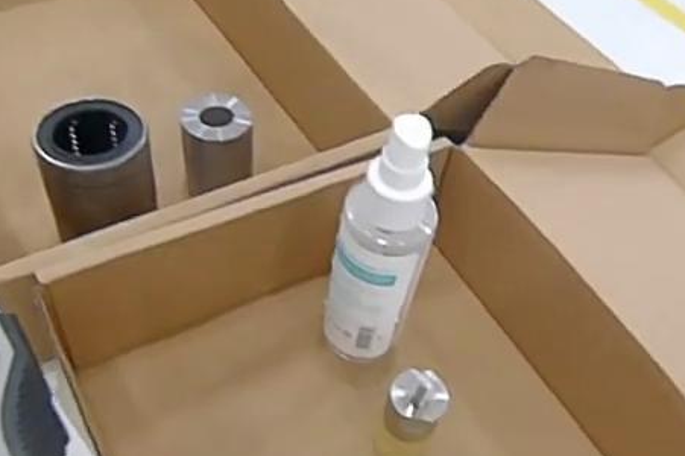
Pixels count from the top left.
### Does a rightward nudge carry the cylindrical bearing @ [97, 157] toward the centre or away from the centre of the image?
toward the centre

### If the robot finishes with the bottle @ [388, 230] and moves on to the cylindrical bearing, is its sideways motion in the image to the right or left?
left

